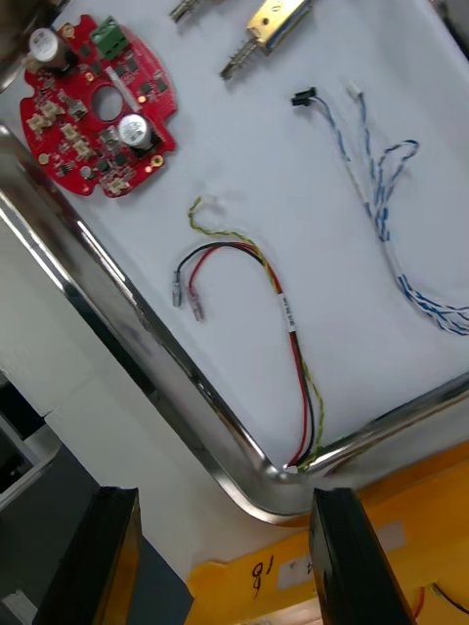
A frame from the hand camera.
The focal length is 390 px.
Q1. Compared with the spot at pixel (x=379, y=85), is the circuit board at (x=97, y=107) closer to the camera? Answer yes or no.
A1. no

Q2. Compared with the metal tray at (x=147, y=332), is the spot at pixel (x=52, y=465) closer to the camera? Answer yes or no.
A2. no

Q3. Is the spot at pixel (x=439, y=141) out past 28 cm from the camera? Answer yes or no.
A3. no

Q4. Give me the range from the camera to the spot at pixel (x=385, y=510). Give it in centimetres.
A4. ~23.7 cm

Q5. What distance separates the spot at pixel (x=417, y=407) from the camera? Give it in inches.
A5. ~8.9 in

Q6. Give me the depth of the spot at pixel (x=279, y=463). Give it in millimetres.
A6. ~262 mm

